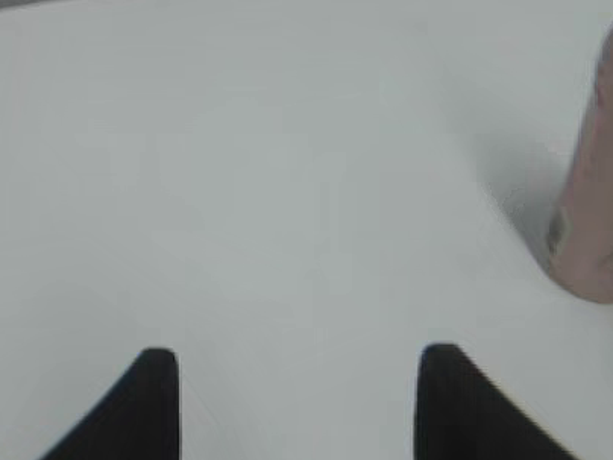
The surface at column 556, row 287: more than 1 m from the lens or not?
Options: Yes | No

No

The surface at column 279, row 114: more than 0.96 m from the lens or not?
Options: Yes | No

No

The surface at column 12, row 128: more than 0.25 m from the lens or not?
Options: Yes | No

Yes

